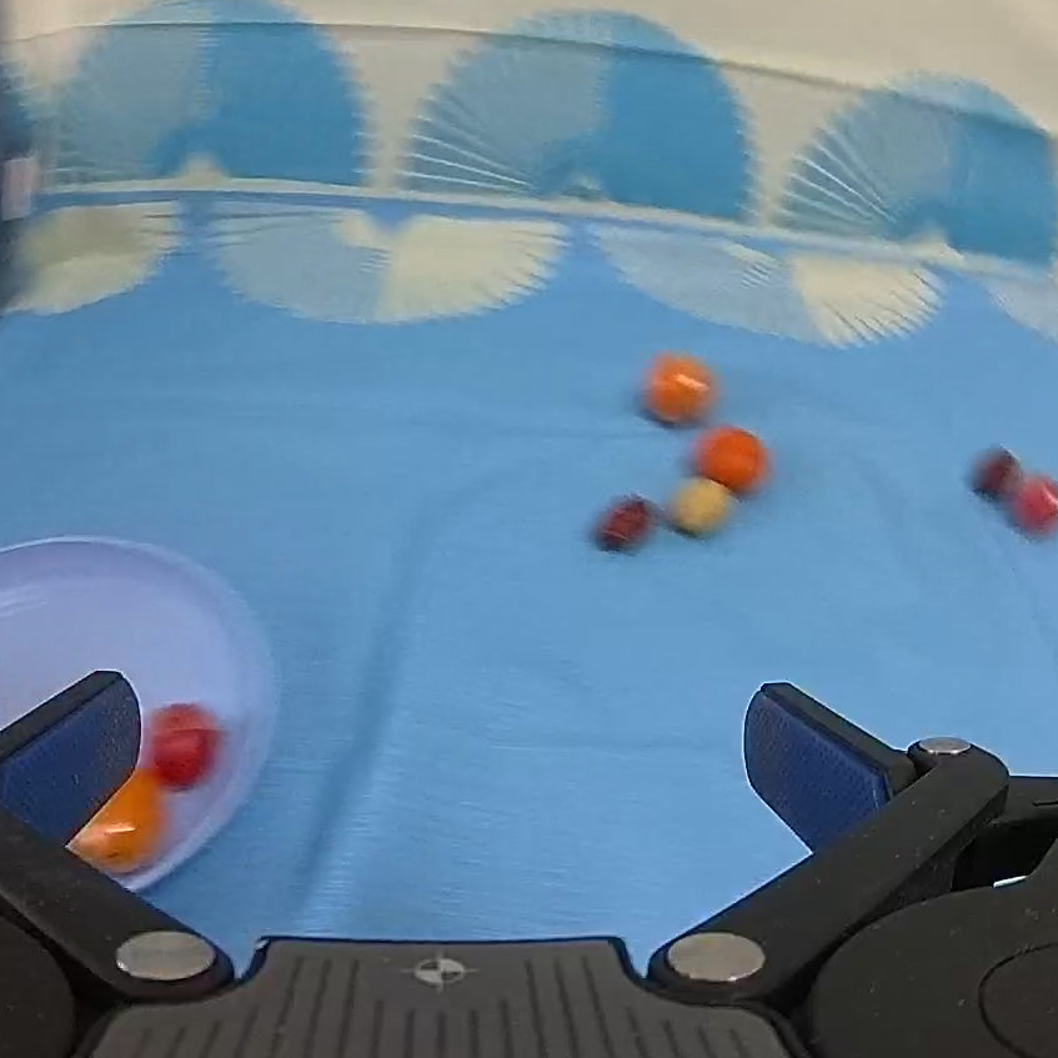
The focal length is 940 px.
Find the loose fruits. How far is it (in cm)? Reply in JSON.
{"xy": [701, 466], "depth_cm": 47.2}
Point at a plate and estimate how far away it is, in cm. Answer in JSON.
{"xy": [200, 628], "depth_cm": 38.5}
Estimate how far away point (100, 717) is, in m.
0.117
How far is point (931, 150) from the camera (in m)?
0.652
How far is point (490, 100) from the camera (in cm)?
67.2
